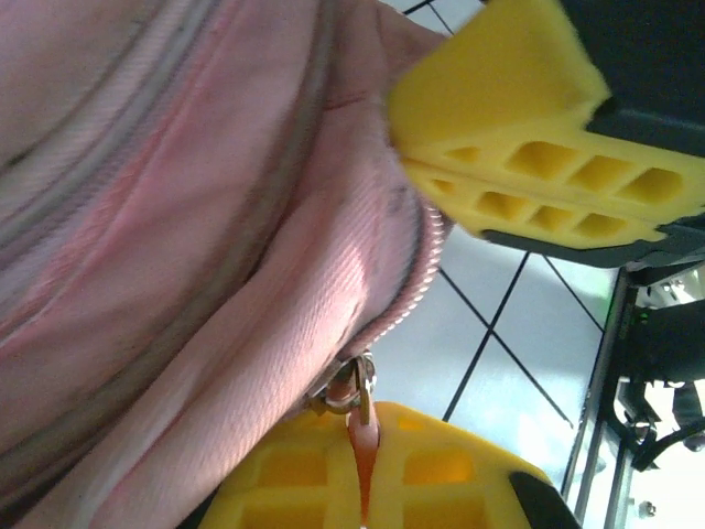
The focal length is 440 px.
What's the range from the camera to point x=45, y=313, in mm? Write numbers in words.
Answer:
eighty-two millimetres
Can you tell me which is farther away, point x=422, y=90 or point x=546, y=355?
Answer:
point x=546, y=355
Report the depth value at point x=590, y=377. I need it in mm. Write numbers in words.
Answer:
three hundred twenty-seven millimetres
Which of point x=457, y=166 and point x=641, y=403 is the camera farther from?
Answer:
point x=641, y=403
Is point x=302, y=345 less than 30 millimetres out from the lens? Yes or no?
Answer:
no
